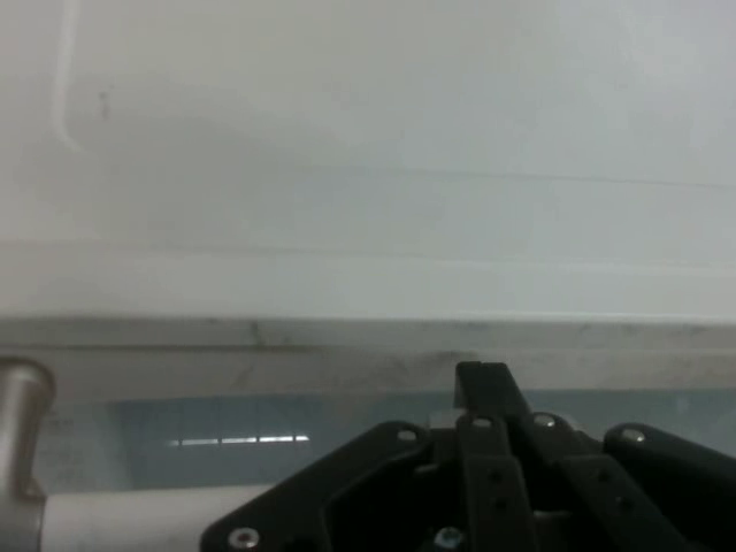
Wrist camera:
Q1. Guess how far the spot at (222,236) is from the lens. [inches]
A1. Depth: 7.6 in.

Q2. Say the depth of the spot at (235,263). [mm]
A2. Looks like 188 mm.

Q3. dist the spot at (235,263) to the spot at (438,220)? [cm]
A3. Roughly 6.3 cm.

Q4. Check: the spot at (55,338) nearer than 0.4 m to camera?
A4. Yes

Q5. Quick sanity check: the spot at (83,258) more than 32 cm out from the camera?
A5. No

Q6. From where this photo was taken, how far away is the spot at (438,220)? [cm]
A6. Looks like 21.1 cm.

